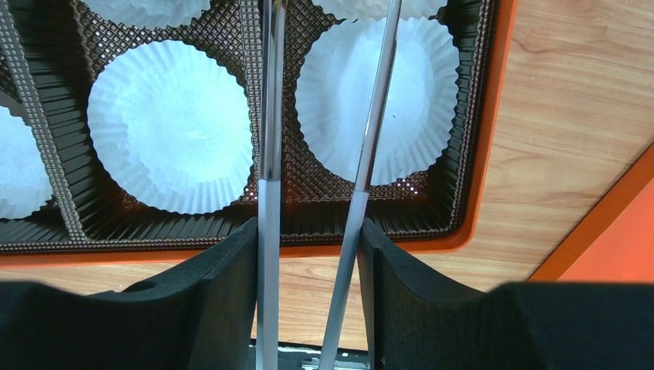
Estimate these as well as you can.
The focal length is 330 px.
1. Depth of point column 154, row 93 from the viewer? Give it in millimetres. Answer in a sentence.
The range from the camera to point column 154, row 93 is 180 mm.
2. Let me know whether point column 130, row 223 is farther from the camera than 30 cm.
nope
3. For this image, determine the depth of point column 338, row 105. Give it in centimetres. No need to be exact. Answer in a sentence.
In this image, the depth of point column 338, row 105 is roughly 19 cm.
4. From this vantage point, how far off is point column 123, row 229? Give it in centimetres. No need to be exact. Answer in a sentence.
Point column 123, row 229 sits 19 cm from the camera.
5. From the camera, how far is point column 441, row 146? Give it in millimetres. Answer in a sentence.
Point column 441, row 146 is at a depth of 182 mm.
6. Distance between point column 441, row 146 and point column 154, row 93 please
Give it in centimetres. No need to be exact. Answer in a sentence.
Measured point to point, point column 441, row 146 and point column 154, row 93 are 16 cm apart.
